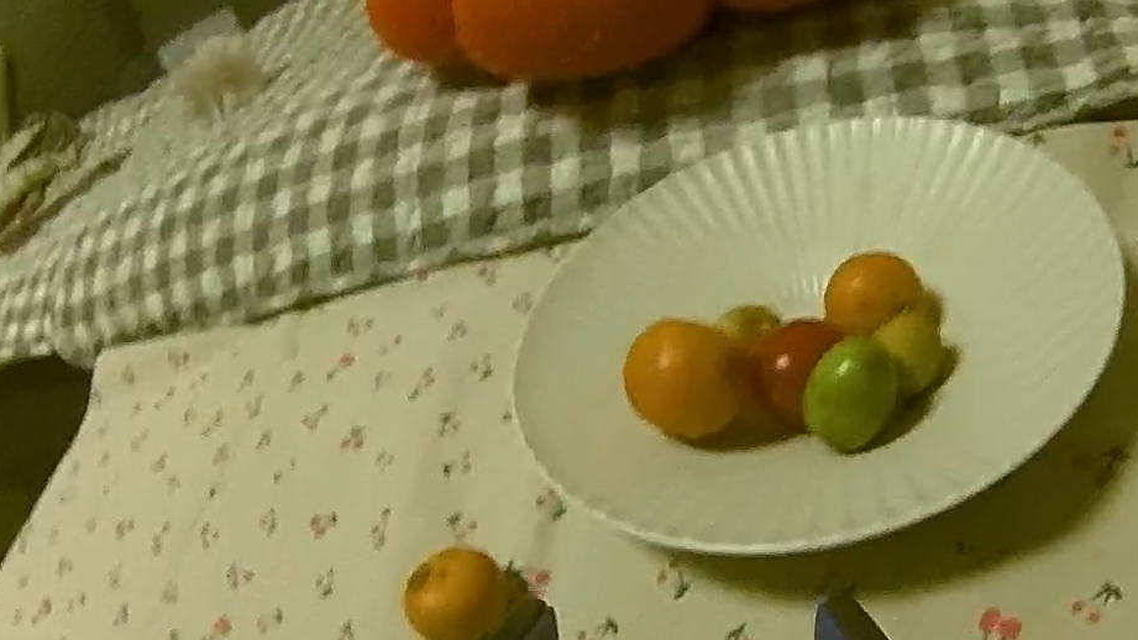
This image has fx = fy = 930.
Compare the green fruit near (x=854, y=383) with the white plate near (x=997, y=226): which one is closer to the camera? Use a full sentence.
Of the green fruit near (x=854, y=383) and the white plate near (x=997, y=226), the camera is closer to the green fruit.
For my lab report, what is the width of the green fruit near (x=854, y=383)? Round it. Use a full sentence.
The estimated width of the green fruit near (x=854, y=383) is 3 centimetres.
How wide do my fingers need to spread to hold the orange near (x=682, y=372)? Round it. Tell me briefly.
Edge to edge, the orange near (x=682, y=372) spans 4 centimetres.
Please compute the straight-line distance between the green fruit near (x=854, y=383) and the orange near (x=682, y=372). Round it. Use a full sentence.
The Euclidean distance from the green fruit near (x=854, y=383) to the orange near (x=682, y=372) measures 5 centimetres.
